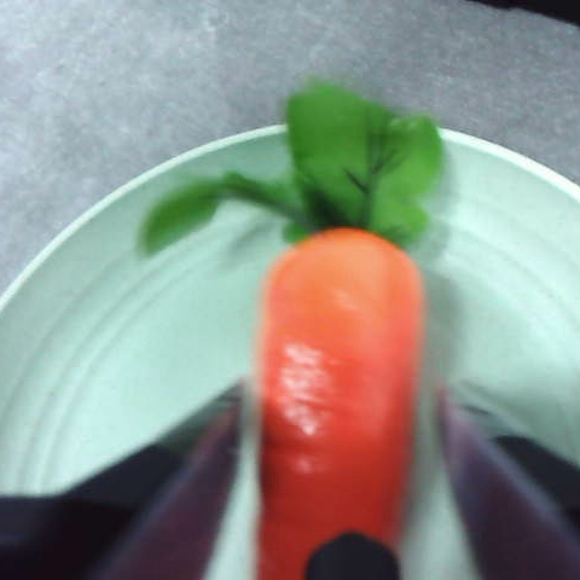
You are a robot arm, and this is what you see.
Does the extended centerline of the gripper come within 3 centimeters of the plate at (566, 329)? Return JSON.
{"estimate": false}

I need to point straight at the carrot at (340, 338). How much left/right, how much up/down? I need it in cm. A rough figure will do. Return JSON. Count right and down as positive.
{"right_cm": 0, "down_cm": -2}

